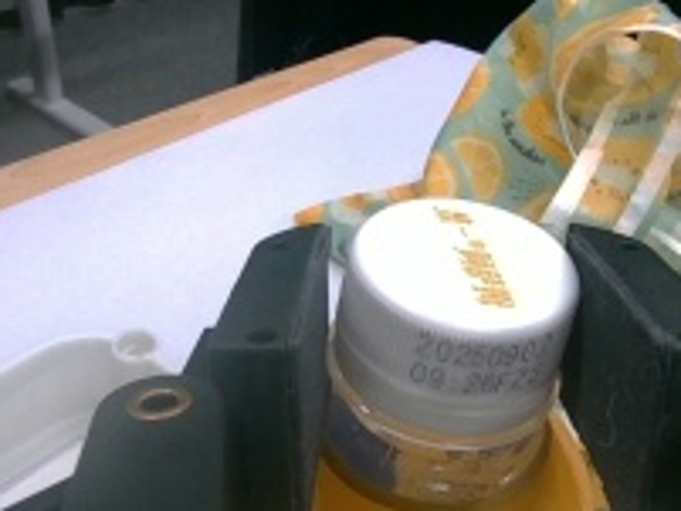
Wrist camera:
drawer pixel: No drawer visible
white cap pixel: column 459, row 289
